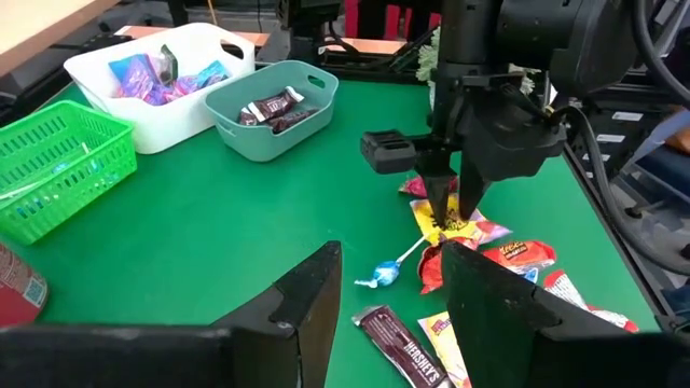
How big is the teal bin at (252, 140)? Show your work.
Actual size: about 16.0 cm
Edges: (221, 135), (337, 81)
Apparent size = sqrt((337 - 221)^2 + (135 - 81)^2) = 128 px
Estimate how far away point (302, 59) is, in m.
0.550
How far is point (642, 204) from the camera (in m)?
1.028
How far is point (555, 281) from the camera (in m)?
0.283
